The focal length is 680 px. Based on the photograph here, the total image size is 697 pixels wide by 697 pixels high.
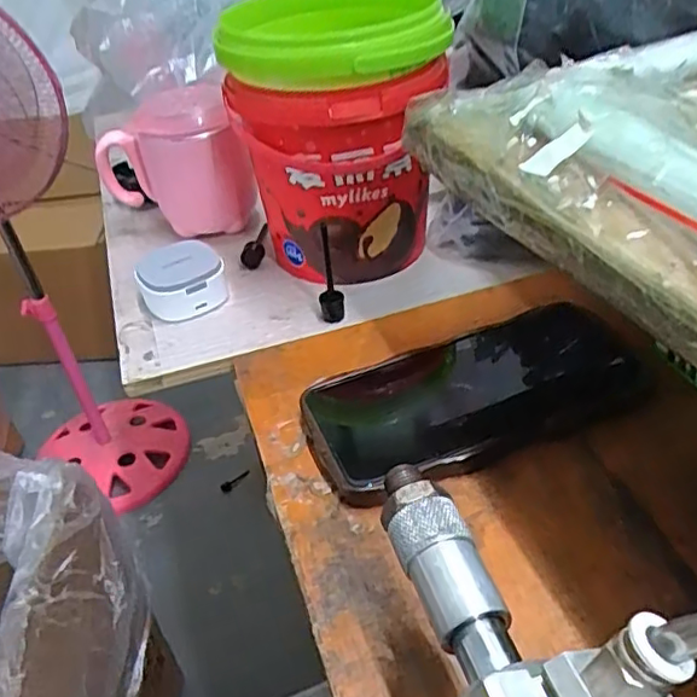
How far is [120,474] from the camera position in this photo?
1.265 meters

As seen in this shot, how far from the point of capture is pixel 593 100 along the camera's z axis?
0.256 m

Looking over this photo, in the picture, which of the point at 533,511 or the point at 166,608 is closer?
the point at 533,511

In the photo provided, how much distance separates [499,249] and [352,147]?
131 millimetres

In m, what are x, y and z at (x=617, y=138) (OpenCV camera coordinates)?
(0.089, -0.070, 0.231)

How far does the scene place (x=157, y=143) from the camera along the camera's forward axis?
0.459 m

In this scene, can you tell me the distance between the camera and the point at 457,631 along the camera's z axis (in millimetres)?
184

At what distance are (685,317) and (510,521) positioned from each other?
5.44 inches

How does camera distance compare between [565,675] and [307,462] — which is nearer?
[565,675]

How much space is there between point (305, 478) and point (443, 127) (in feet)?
0.557

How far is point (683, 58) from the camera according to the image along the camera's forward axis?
28.7 centimetres

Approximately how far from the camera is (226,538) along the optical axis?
1164 mm

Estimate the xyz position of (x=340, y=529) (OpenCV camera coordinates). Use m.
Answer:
(-0.004, 0.079, 0.297)

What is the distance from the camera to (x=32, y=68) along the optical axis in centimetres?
83.6

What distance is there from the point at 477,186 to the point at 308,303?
0.619 feet

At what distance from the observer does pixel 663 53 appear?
28.7cm

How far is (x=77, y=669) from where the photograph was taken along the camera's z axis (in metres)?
0.554

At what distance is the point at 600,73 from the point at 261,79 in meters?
0.186

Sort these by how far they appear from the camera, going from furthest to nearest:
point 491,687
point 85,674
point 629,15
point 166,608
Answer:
point 166,608 > point 85,674 > point 629,15 > point 491,687

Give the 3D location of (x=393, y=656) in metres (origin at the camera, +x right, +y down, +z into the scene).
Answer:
(0.017, 0.114, 0.250)

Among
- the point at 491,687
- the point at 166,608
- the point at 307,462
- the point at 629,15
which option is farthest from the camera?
the point at 166,608

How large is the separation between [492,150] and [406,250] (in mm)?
187

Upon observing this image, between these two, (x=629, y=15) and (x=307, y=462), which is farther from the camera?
(x=629, y=15)
